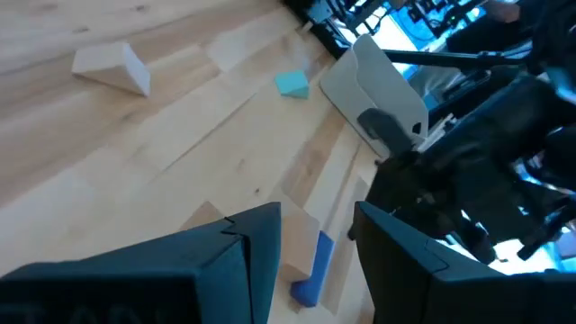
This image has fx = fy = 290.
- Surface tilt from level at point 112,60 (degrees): 43
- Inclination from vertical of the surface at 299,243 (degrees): 70
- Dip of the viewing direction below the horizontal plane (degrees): 40
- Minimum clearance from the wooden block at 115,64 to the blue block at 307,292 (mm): 216
